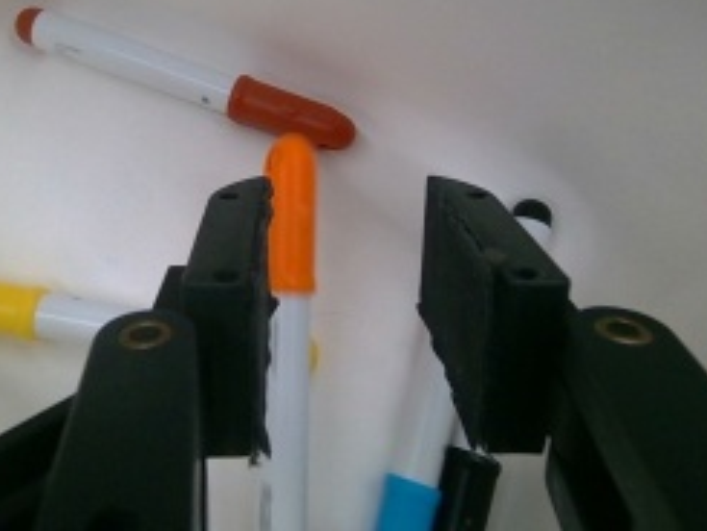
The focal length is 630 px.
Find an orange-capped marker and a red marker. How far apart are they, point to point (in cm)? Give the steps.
Orange-capped marker: pixel (290, 168), depth ≈ 21.7 cm
Red marker: pixel (261, 105), depth ≈ 22.6 cm
Gap across the image ≈ 2.5 cm
Depth gap = 22.6 − 21.7 = 0.9 cm
Distance = √(gap across the image² + depth gap²) = √(2.5² + 0.9²) = 2.7 cm
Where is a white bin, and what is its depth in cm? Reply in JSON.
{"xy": [593, 18], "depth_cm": 15.8}
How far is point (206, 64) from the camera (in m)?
0.24
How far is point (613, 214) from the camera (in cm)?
20.7
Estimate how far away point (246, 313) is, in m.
0.08
